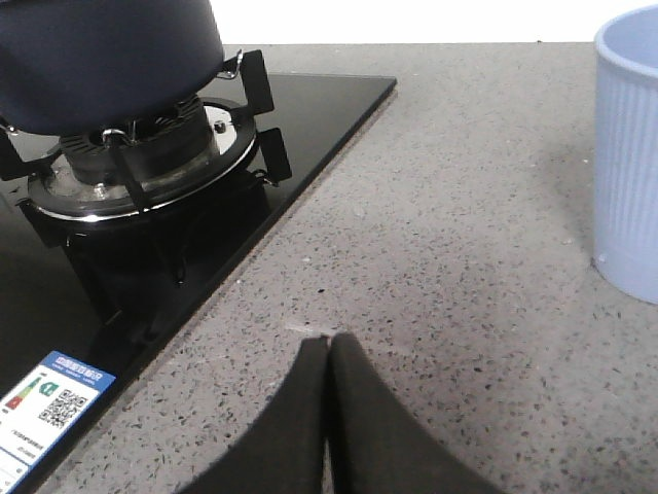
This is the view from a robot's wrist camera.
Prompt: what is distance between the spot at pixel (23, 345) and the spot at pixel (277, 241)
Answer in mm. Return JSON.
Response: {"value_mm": 141}

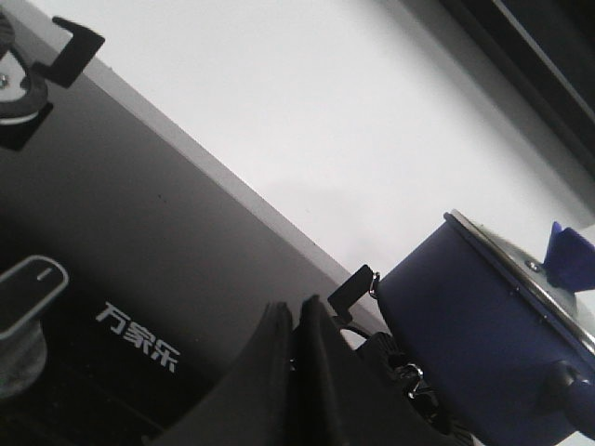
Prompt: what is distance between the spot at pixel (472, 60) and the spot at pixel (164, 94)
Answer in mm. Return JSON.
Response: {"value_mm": 359}

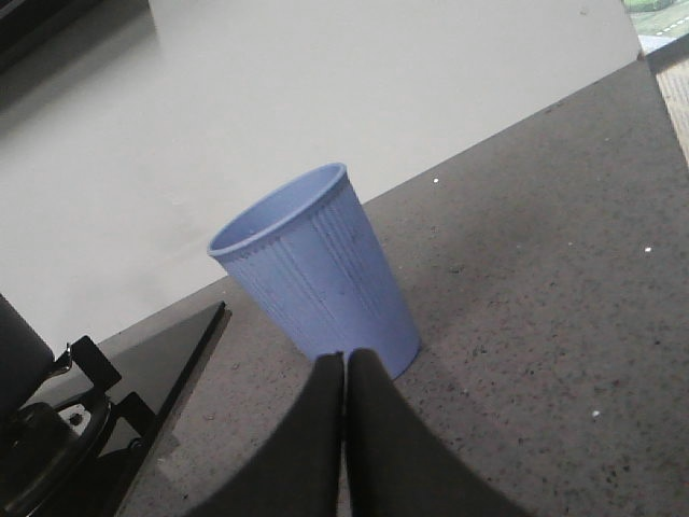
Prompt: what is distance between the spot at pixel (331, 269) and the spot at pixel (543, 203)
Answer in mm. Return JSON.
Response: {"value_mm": 188}

